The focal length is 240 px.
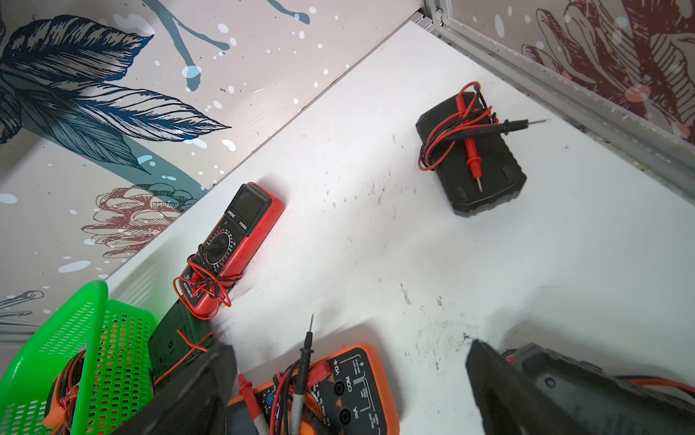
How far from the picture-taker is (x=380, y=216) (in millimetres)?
298

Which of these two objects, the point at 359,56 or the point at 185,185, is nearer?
the point at 359,56

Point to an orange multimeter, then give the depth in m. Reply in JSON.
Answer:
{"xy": [350, 388], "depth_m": 0.208}

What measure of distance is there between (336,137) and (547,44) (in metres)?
0.295

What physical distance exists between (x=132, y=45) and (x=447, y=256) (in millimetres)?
528

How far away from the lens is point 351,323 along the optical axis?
0.264 m

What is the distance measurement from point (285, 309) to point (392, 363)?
0.147m

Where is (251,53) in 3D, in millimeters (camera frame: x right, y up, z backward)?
(-173, 265, -429)

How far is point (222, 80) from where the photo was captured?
44.1cm

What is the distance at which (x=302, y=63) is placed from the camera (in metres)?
0.461

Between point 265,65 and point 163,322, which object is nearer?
point 163,322

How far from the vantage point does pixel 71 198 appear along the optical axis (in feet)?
1.582

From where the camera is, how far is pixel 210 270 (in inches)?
13.58

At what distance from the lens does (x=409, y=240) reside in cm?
27.0

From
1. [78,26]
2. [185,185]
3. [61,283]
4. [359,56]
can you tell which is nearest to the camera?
[78,26]

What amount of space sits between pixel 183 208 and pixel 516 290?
2.127 feet

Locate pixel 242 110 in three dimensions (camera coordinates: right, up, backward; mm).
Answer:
(-210, 193, -483)

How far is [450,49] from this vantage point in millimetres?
350
